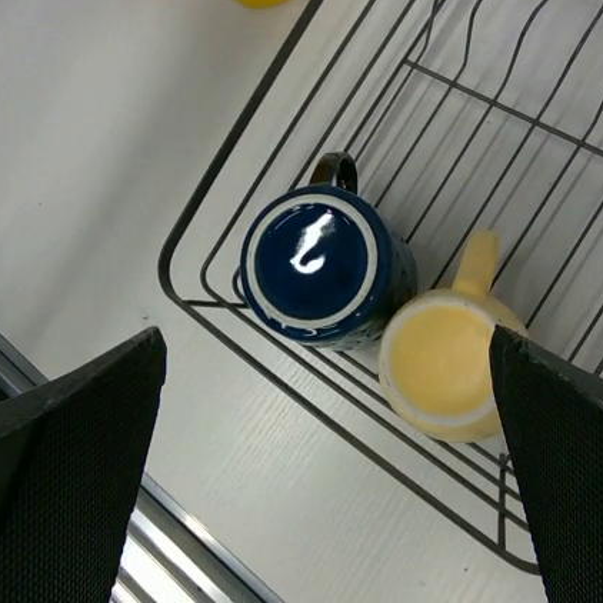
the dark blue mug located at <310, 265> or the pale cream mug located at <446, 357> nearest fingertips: the pale cream mug
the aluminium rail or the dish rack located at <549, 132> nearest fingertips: the dish rack
